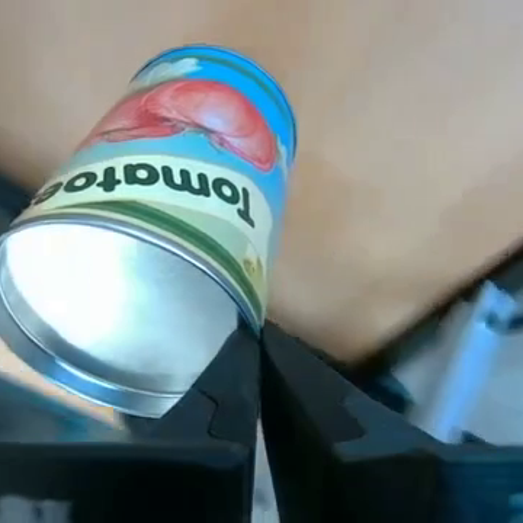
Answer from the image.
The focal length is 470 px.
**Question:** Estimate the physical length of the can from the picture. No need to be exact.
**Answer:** 112 mm.

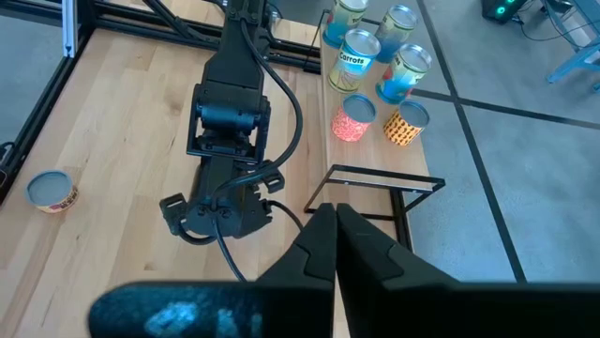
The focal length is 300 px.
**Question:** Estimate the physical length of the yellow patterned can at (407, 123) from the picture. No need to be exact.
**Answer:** 82 mm.

